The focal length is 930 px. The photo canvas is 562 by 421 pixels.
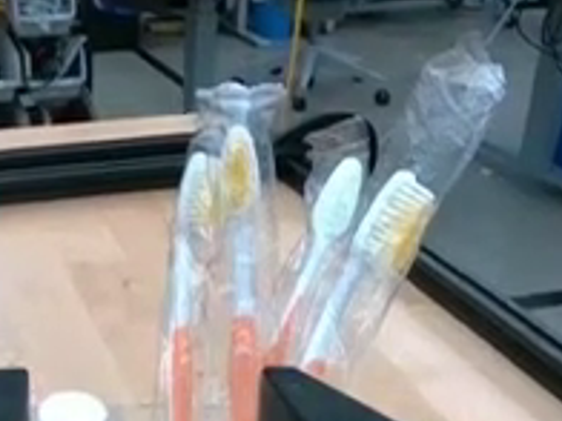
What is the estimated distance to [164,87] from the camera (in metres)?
3.47

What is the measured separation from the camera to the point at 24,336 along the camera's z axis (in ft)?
1.69

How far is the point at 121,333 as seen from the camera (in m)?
0.53

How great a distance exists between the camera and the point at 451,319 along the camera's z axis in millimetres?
586

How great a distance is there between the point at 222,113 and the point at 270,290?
65mm

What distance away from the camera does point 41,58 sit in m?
2.41

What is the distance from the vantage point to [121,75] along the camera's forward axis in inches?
142.04

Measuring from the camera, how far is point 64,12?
2.34m

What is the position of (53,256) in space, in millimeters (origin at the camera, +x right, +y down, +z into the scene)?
(-154, 31, 611)

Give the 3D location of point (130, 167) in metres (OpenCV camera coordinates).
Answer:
(-0.121, -0.035, 0.737)

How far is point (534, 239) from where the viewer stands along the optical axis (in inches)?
114.71

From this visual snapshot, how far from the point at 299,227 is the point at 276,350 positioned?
36.3 cm

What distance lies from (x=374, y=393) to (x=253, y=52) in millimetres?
3576

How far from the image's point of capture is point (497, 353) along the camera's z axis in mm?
552

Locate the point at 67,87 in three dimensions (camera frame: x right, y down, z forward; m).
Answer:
(-0.563, -0.327, 2.405)
